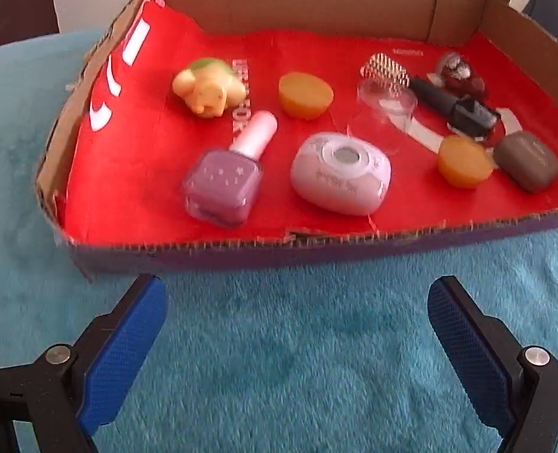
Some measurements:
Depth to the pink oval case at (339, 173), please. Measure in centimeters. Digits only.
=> 17.4
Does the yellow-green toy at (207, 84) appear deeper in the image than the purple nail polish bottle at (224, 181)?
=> yes
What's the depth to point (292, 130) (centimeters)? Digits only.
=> 22.6
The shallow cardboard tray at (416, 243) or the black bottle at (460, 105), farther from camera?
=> black bottle
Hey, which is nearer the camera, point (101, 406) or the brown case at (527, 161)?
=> point (101, 406)
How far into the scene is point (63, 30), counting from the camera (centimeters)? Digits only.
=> 106.3
